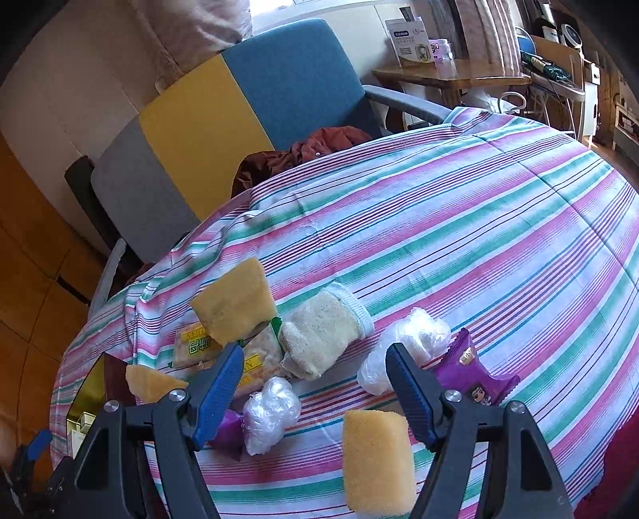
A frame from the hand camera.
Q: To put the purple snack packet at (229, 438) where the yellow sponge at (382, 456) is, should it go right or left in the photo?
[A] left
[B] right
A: [B] right
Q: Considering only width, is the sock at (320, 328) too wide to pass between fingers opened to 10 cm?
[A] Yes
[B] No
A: [B] No
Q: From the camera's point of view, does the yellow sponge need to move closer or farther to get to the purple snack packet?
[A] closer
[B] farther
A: [B] farther
